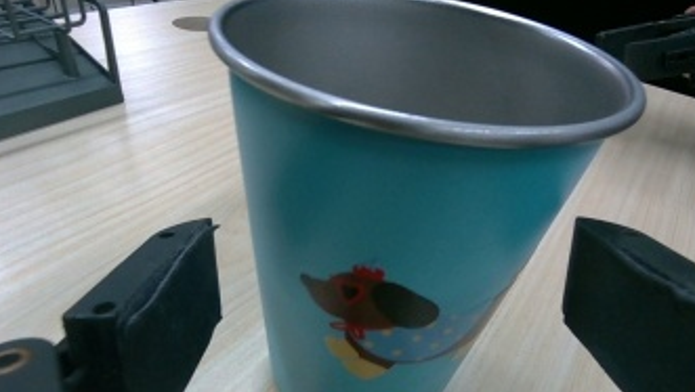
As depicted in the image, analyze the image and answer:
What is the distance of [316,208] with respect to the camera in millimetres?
82

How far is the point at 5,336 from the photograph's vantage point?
0.499 ft

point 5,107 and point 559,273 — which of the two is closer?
point 559,273

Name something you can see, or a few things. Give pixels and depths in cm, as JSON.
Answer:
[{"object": "cup", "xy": [406, 210], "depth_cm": 7.6}]

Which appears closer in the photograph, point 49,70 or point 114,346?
point 114,346

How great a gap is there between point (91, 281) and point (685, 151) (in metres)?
0.40

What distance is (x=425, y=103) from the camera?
0.13 meters

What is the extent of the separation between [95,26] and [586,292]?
1.490 ft

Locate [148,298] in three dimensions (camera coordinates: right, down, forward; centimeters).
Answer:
(-3.0, 1.6, 6.9)

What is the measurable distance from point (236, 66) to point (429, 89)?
2.83 inches

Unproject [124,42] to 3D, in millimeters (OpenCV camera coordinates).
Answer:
(-185, -128, 386)

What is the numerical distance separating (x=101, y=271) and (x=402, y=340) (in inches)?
5.37

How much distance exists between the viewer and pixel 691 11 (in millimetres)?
330

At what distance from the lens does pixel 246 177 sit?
0.322 feet

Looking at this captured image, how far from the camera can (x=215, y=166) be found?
251 mm

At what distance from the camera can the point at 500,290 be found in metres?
0.10

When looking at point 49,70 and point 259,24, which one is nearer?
point 259,24

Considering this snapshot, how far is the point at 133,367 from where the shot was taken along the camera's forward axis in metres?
0.07
